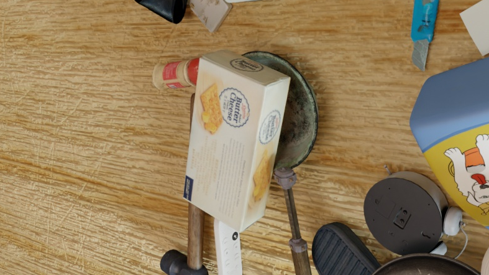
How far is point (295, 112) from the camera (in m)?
0.717
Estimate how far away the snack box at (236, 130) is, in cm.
72.2
